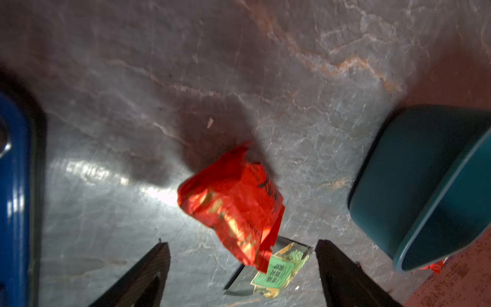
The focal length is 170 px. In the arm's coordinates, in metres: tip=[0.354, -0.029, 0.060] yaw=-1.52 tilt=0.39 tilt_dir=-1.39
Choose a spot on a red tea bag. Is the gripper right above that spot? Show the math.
Red tea bag: at (233, 202)
Where the gripper would land: (240, 241)
Error right in the picture ≈ -0.002 m
Error up in the picture ≈ 0.024 m
Picture right, in the arm's axes = (cos(yaw), sin(yaw)) = (cos(-1.52), sin(-1.52)) = (0.051, -0.999)
Picture up, in the arm's axes = (-sin(yaw), cos(yaw)) = (0.999, 0.051)
Move = error right × picture right + error up × picture up = -0.002 × (0.051, -0.999) + 0.024 × (0.999, 0.051) = (0.024, 0.003) m
Goal = tip + move = (0.354, -0.029) + (0.024, 0.003) = (0.378, -0.026) m
Distance to move = √(0.024² + 0.003²) = 0.024 m
Lined up (within 0.02 m)? 0.024 ≥ 0.02, so no
